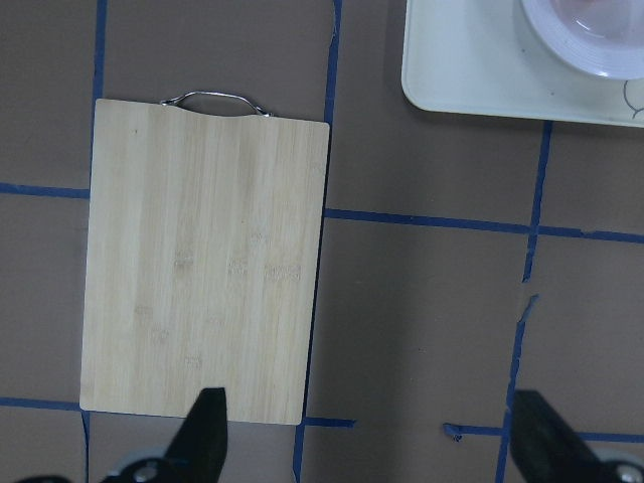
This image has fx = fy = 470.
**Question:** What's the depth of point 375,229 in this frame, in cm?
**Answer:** 51.4 centimetres

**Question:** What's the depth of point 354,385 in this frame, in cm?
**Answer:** 53.1 centimetres

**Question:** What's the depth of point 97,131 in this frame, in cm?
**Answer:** 47.7 centimetres

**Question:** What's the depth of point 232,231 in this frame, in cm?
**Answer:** 49.4 centimetres

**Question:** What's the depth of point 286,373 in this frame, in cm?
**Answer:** 51.4 centimetres

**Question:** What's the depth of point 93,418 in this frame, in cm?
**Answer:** 51.9 centimetres

